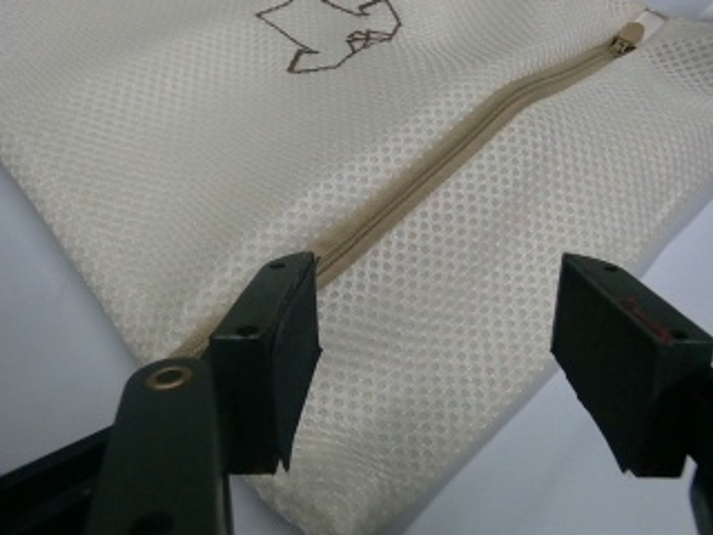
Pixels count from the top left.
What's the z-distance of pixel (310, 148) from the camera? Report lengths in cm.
18.9 centimetres
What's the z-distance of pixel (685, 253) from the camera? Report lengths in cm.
18.7 centimetres
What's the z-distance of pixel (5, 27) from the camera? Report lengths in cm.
22.8 centimetres
